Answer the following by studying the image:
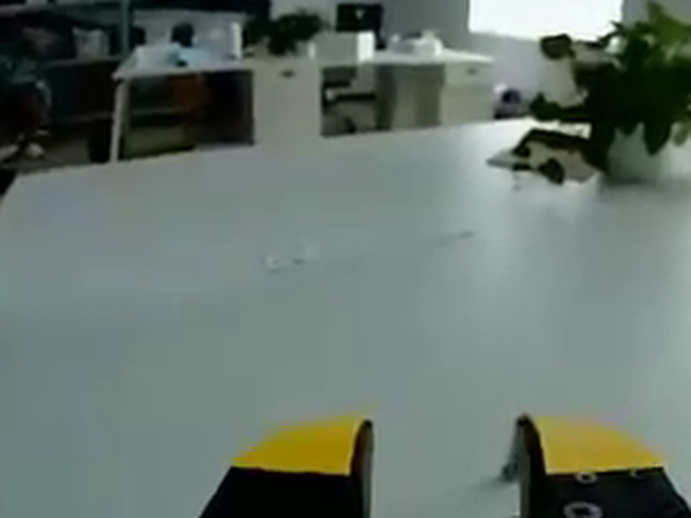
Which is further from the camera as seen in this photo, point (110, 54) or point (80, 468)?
point (110, 54)

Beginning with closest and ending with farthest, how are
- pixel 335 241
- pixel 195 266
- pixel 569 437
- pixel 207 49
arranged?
1. pixel 569 437
2. pixel 195 266
3. pixel 335 241
4. pixel 207 49

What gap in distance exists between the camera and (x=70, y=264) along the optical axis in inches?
26.76

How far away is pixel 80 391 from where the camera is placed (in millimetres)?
454

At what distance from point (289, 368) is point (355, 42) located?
2932 mm

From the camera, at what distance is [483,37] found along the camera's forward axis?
396.5 centimetres

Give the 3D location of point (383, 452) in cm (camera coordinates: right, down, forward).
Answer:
(2.5, 14.9, 39.7)

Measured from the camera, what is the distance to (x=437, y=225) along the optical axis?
795 mm

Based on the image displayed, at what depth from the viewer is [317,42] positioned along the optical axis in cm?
323.1

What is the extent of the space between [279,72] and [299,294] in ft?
8.491

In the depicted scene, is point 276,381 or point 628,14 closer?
point 276,381

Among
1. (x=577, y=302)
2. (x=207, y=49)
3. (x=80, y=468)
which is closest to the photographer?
(x=80, y=468)

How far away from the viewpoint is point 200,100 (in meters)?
4.652

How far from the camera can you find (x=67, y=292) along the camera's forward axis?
61.5 centimetres

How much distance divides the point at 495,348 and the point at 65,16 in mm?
5312

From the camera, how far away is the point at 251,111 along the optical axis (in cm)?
306.4

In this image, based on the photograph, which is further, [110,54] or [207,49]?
[110,54]

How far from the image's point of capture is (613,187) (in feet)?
3.054

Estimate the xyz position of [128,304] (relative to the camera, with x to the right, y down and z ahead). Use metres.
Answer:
(-0.254, 0.059, 0.595)

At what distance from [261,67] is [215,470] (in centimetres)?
282.7

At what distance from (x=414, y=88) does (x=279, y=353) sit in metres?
3.375

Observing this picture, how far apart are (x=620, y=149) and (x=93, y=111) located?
4.985 metres

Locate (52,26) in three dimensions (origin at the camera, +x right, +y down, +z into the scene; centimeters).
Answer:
(-292.8, -205.4, 430.6)
